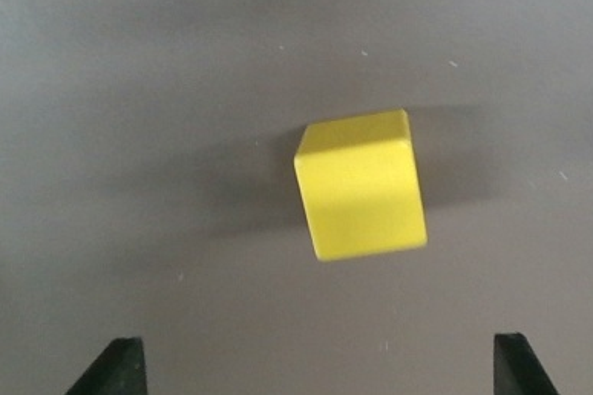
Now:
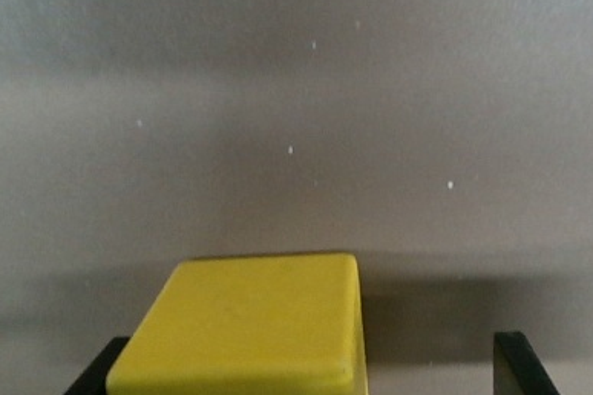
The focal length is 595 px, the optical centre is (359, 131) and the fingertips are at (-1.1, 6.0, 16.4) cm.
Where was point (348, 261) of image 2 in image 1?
[401, 113]
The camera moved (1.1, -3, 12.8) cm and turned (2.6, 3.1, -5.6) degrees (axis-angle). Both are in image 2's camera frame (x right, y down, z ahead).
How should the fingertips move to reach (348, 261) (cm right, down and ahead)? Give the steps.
In image 1: (401, 113)
Lens distortion: small
With the camera's turn undone = (401, 113) rotated by (-2.6, -3.1, 5.6) degrees = (369, 143)
Shift in y = 143 - 261 = -118 px
Pixels from centre = 143 - 131 = 12 px
Depth = (focal length · move down - pixels from centre · move ahead) / shift = (595 · (-3) - 12 · 12.8) / (-118) = (-1785 - 153.6) / (-118) = -1938.6 / (-118) = 16.4 cm
Right of the camera = (x - centre x) · depth / focal length = (348 - 359) · 16.4 / 595 = -0.3 cm
Down from the camera = (y - centre y) · depth / focal length = (261 - 131) · 16.4 / 595 = 3.6 cm
From the fingertips = (right, down, depth) - fingertips = (-0.3, 3.6, 16.4) - (-1.1, 6.0, 16.4) = (0.8, -2.4, 0.0) cm
Would closing now pinch that exact spot? no
